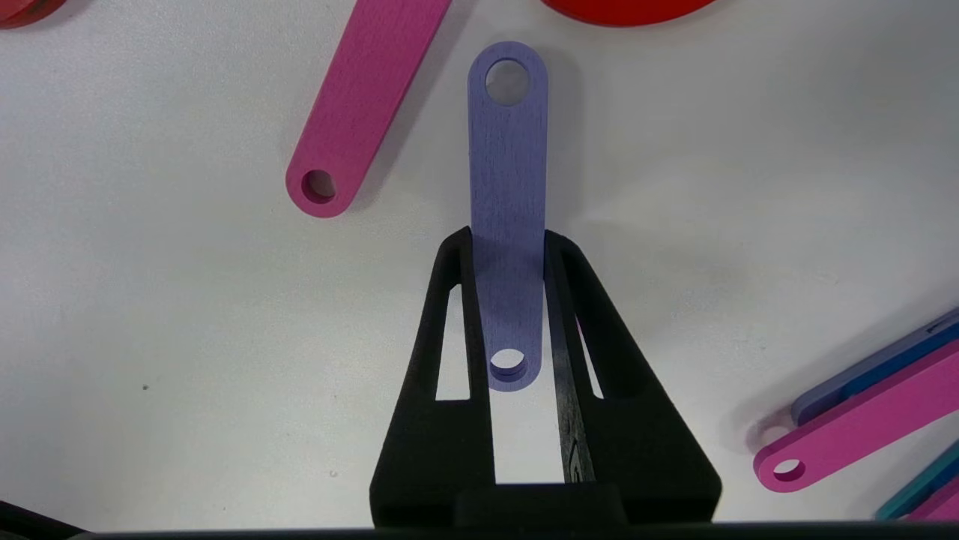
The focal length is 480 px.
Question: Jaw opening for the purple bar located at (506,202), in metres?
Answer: 0.017

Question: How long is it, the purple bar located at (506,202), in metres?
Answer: 0.087

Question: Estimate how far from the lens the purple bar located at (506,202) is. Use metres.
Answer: 0.113

